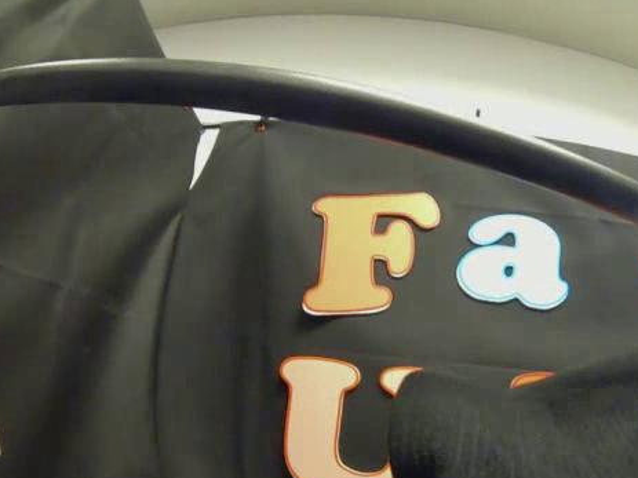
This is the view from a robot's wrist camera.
Comparing point [226, 448] and the black rail at [404, 120], the more distant object is point [226, 448].
Comparing point [331, 261] and point [546, 157], the more distant object is point [331, 261].
The distance of point [346, 230] from the black rail at [404, 120] is about 79.6 centimetres.
The camera is separated from point [459, 281] by 82.9 centimetres.
